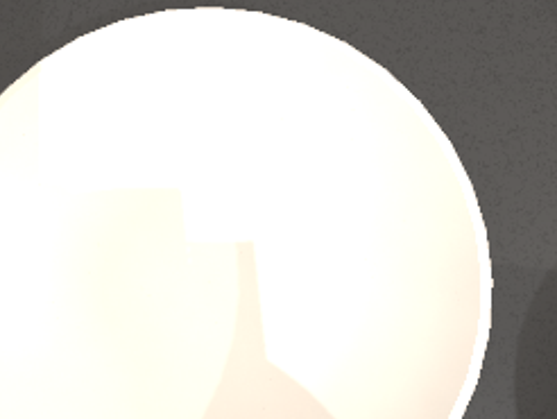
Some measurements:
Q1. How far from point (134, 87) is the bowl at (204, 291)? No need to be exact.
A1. 7cm.

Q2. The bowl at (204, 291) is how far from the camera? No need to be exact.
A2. 23cm.

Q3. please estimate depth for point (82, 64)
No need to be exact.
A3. 22cm.

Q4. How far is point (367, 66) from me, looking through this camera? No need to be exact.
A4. 22cm.

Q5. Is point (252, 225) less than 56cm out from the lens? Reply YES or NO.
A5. YES.

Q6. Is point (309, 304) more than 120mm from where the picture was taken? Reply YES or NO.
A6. YES.

